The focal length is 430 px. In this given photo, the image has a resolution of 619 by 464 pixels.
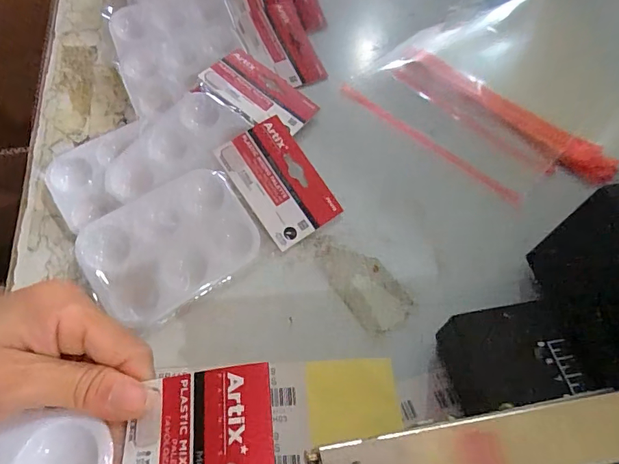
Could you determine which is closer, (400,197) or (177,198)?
(177,198)

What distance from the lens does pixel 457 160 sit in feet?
1.310

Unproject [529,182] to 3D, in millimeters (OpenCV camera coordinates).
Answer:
(189, -43, 388)

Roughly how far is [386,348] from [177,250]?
0.169 meters

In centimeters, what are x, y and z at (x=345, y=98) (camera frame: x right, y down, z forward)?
(3.5, -13.3, 42.8)

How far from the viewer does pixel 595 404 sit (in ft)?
0.630

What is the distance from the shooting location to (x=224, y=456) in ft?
0.495

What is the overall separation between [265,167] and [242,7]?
0.743 feet

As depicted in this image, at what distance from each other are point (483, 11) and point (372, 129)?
25.6 centimetres

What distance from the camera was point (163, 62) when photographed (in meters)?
0.419

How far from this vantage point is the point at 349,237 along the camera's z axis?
13.82 inches

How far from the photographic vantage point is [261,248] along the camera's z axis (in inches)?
13.14

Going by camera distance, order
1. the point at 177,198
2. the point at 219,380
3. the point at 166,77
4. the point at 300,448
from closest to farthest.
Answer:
the point at 219,380
the point at 300,448
the point at 177,198
the point at 166,77

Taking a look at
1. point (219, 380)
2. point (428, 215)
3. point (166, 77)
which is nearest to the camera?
point (219, 380)

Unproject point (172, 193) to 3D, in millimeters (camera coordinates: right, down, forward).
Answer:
(-108, -30, 328)

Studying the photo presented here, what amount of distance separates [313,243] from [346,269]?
0.108ft

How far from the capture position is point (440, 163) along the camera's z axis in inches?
15.51

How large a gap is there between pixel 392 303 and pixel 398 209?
86 mm

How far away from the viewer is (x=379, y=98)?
0.428 metres

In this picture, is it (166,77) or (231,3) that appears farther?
(231,3)

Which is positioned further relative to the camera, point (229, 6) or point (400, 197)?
point (229, 6)

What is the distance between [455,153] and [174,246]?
0.865 feet

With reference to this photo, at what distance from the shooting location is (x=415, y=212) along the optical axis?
36.7 cm
